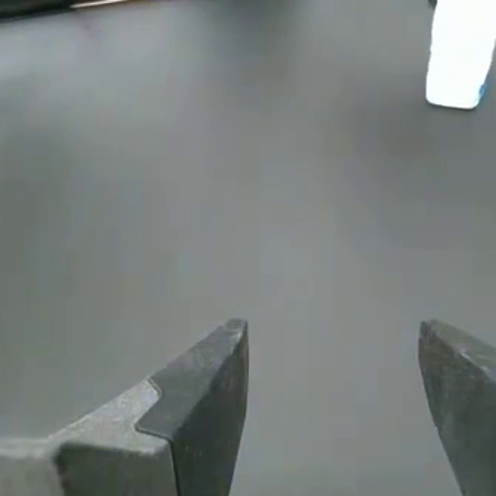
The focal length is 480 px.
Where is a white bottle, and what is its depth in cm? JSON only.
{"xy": [452, 62], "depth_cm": 29.8}
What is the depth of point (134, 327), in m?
0.293
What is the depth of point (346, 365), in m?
0.261
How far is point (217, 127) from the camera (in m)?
0.362
